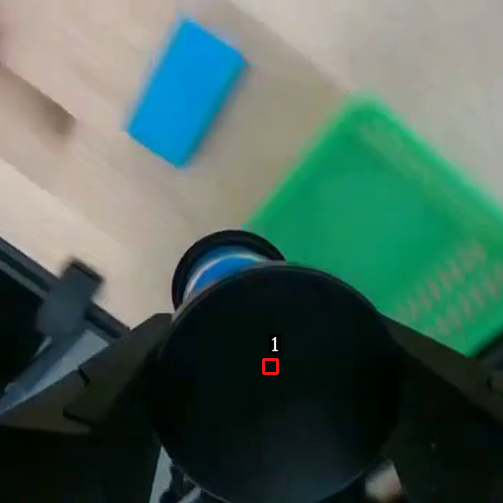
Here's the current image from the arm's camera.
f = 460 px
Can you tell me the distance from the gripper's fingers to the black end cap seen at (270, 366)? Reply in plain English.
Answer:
About 2.5 cm from the black end cap seen at (270, 366).
